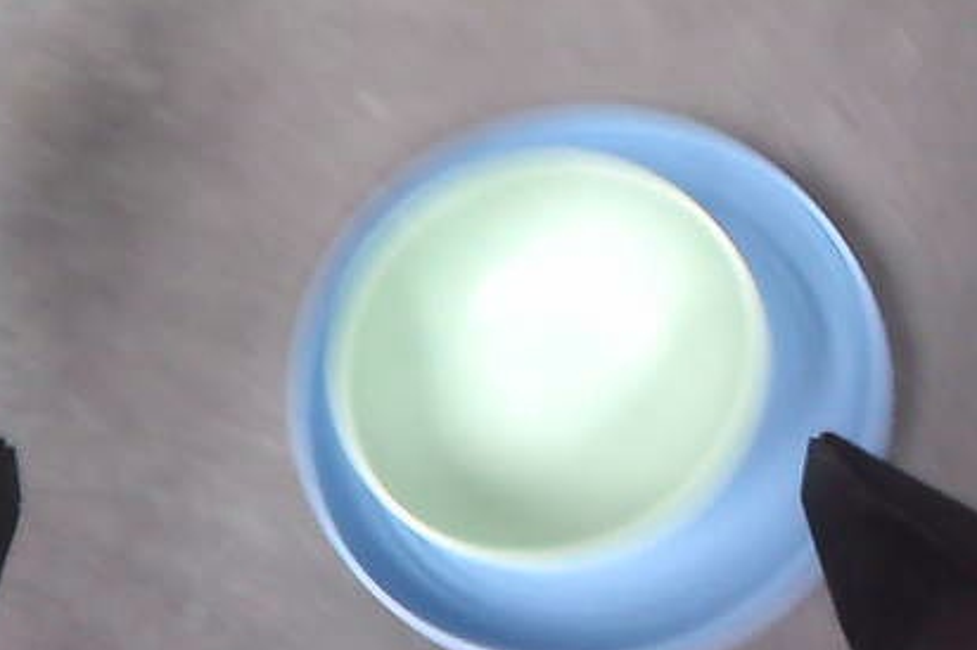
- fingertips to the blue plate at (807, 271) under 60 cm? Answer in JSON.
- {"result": true}
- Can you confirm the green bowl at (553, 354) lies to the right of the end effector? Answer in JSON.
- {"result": true}
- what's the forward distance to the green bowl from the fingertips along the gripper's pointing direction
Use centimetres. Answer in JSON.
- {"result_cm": 25}
